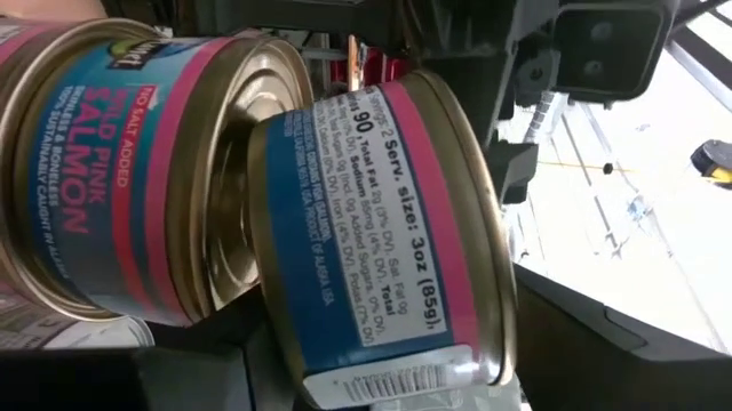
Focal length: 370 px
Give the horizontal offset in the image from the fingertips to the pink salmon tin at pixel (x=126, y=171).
2.2in to the left.
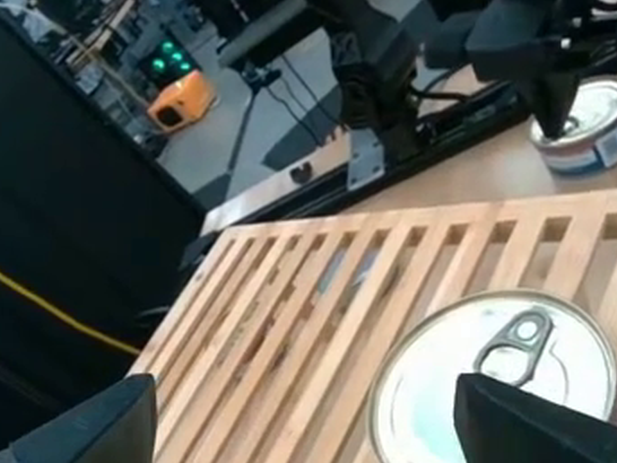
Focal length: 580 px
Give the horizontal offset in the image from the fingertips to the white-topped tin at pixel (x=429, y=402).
2.1in to the right.
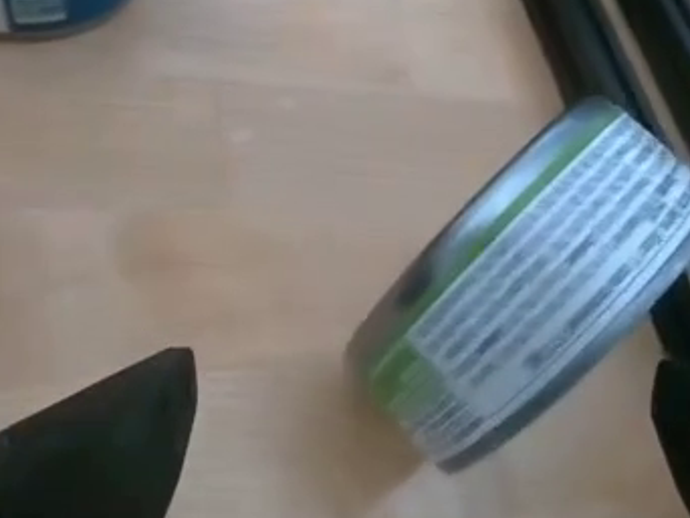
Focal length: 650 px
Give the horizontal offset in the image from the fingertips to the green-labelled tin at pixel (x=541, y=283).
0.7in to the right.
